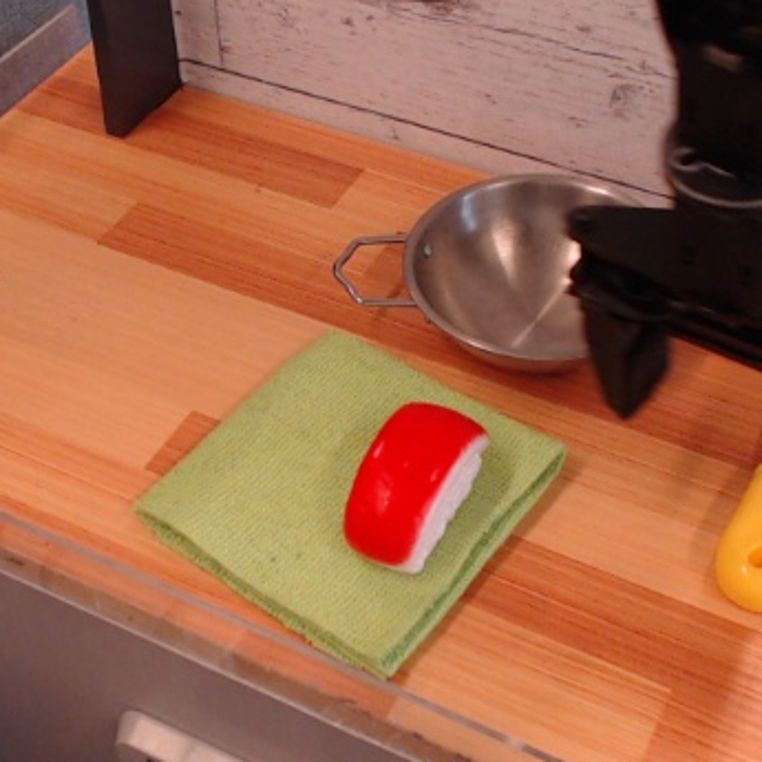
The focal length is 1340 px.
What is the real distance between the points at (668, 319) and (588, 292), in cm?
2.3
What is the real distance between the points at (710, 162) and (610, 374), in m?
0.097
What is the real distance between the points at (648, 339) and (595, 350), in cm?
1.7
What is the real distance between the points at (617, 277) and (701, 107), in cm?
7.9
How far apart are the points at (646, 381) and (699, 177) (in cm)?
10.7
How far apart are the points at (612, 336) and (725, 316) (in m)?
0.042
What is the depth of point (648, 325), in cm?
39.3
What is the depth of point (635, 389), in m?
0.406
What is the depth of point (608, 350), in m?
0.389
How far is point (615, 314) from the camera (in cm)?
37.5
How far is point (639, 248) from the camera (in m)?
0.365
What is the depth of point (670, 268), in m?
0.359
